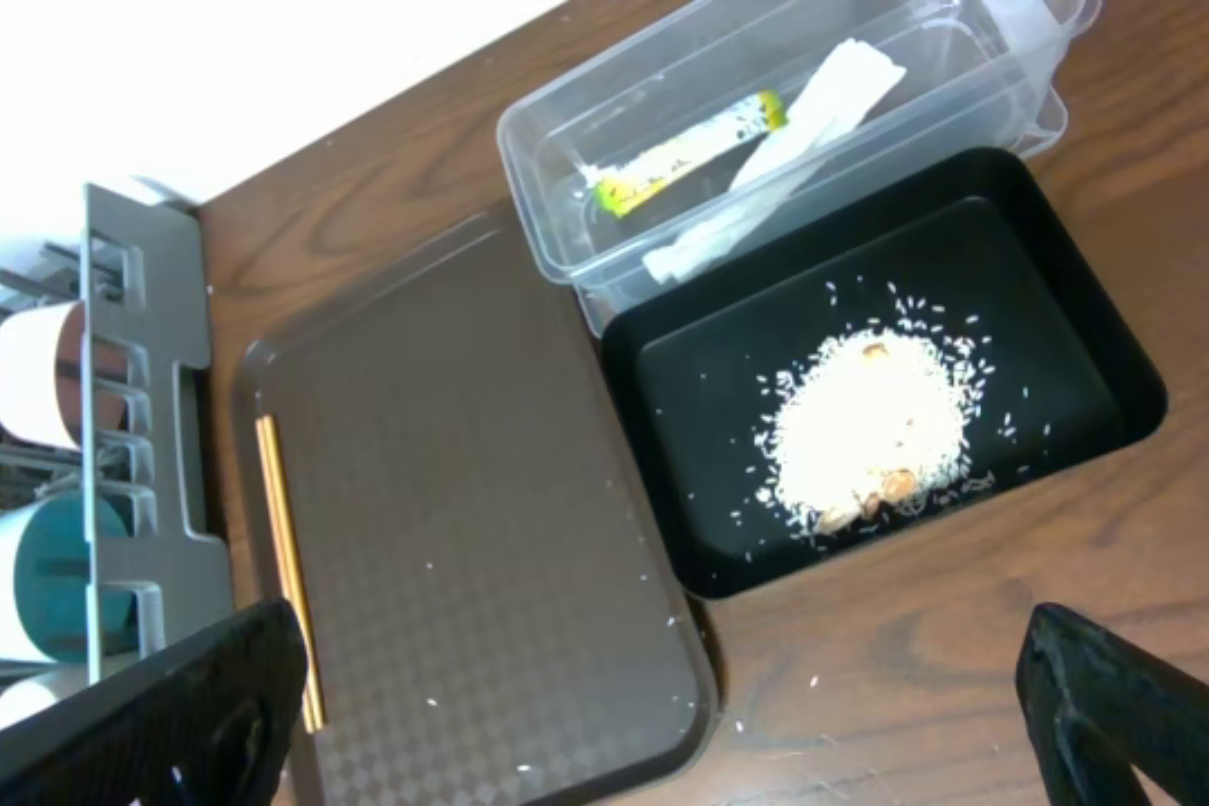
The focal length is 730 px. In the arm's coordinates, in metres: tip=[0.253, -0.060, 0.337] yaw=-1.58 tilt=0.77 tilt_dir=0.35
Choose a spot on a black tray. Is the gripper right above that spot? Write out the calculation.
Black tray: at (954, 236)
Where the gripper would land: (850, 625)
Offset right in the image ≈ 0.079 m
Offset up in the image ≈ 0.230 m
Image right, in the arm's axes = (cos(yaw), sin(yaw)) = (cos(-1.58), sin(-1.58)) = (-0.009, -1.000)
Image up, in the arm's axes = (-sin(yaw), cos(yaw)) = (1.000, -0.009)
Move = offset right · image right + offset up · image up = 0.079 · (-0.009, -1.000) + 0.230 · (1.000, -0.009) = (0.229, -0.081) m
Target = tip + move = (0.253, -0.060) + (0.229, -0.081) = (0.482, -0.141) m
Distance to move = √(0.229² + (-0.081)²) = 0.243 m
Lined up (within 0.02 m)? 0.243 ≥ 0.02, so no
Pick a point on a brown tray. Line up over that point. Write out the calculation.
Brown tray: at (520, 690)
Where the gripper would land: (850, 625)
Offset right in the image ≈ -0.206 m
Offset up in the image ≈ -0.041 m
Image right, in the arm's axes = (cos(yaw), sin(yaw)) = (cos(-1.58), sin(-1.58)) = (-0.009, -1.000)
Image up, in the arm's axes = (-sin(yaw), cos(yaw)) = (1.000, -0.009)
Move = offset right · image right + offset up · image up = -0.206 · (-0.009, -1.000) + (-0.041) · (1.000, -0.009) = (-0.039, 0.206) m
Target = tip + move = (0.253, -0.060) + (-0.039, 0.206) = (0.214, 0.146) m
Distance to move = √((-0.039)² + 0.206²) = 0.210 m
Already lined up (within 0.02 m)? 0.210 ≥ 0.02, so no
